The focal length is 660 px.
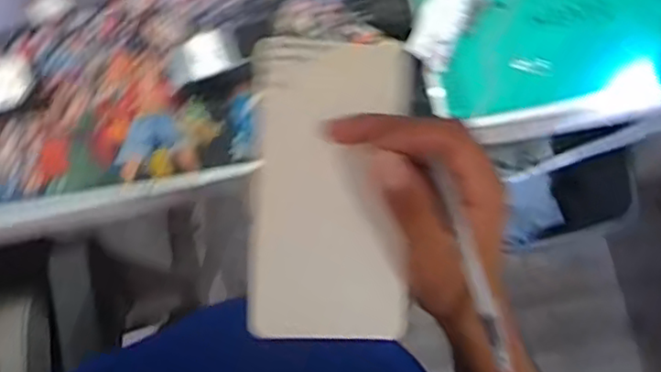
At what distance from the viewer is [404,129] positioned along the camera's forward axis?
1.191 ft

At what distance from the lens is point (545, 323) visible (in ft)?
5.430

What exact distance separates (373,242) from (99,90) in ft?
1.888

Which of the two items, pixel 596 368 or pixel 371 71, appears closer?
pixel 371 71

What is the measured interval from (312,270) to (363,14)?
0.535 meters

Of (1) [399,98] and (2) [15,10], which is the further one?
(2) [15,10]

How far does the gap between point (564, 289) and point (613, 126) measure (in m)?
0.777

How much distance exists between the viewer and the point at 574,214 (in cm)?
141.3

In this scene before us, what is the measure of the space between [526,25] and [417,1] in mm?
142

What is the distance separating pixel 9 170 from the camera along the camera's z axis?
32.14 inches

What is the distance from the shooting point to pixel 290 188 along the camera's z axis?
380 millimetres

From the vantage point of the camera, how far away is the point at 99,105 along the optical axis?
2.733ft

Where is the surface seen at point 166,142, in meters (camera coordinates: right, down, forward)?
(-0.203, -0.054, 0.823)

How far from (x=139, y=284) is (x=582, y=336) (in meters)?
1.079

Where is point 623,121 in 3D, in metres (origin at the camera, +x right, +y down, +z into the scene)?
(0.416, -0.092, 0.943)

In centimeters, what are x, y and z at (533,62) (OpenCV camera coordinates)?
(25.6, -15.6, 84.0)

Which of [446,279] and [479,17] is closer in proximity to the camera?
[446,279]

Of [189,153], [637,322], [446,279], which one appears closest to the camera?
[446,279]

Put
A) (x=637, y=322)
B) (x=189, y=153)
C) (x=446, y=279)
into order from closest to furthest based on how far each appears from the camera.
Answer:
1. (x=446, y=279)
2. (x=189, y=153)
3. (x=637, y=322)

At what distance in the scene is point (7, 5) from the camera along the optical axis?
840 mm

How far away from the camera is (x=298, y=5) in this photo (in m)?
0.851

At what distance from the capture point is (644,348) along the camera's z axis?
1535 mm

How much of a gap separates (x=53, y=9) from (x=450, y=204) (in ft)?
2.229
